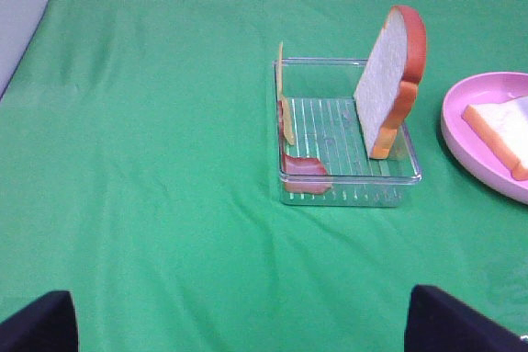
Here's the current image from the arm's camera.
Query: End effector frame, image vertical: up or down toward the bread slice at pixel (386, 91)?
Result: Up
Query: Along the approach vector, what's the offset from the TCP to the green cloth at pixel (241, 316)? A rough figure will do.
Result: 22 cm
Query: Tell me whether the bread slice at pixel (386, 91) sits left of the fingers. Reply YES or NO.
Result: NO
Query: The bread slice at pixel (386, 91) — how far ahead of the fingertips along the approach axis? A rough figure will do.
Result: 37 cm
